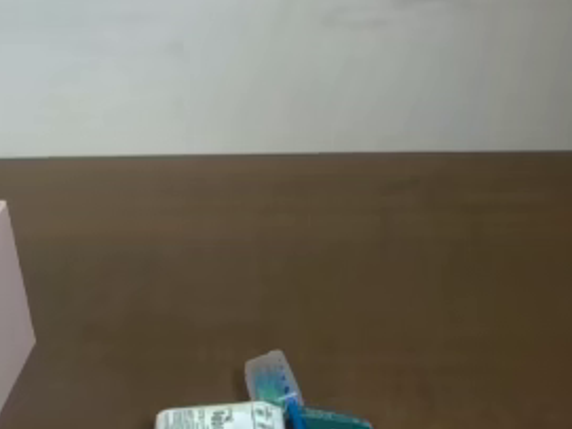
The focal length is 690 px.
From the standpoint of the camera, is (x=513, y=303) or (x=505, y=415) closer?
(x=505, y=415)

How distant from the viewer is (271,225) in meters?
0.516

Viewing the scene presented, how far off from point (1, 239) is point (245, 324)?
0.152 meters

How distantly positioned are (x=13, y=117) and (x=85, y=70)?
3.36 inches

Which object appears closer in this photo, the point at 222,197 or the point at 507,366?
the point at 507,366

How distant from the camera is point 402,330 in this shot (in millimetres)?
408

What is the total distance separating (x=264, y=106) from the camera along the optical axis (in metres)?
0.616

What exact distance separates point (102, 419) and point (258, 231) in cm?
21.0

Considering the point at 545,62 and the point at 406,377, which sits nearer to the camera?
the point at 406,377

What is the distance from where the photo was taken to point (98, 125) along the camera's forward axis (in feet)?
2.024

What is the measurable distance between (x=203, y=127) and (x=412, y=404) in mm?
348

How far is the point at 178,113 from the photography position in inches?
24.19

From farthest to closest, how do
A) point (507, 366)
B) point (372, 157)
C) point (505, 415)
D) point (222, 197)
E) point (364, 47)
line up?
point (372, 157) > point (364, 47) > point (222, 197) > point (507, 366) > point (505, 415)

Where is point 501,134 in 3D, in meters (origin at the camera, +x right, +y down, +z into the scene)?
(0.185, -0.070, 0.638)

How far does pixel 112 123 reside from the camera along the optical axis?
616 mm

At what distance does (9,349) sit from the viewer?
345 millimetres

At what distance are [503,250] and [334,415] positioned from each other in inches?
8.37

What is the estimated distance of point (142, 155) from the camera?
0.633 m

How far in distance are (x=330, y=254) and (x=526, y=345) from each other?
0.450ft

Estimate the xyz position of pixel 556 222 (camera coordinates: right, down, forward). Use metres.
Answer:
(0.191, 0.007, 0.528)

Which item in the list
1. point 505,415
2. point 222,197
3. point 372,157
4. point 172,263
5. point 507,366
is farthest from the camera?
point 372,157

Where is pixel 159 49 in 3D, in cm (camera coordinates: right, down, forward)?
(-11.0, -14.2, 58.6)

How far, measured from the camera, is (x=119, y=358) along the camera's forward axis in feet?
1.233
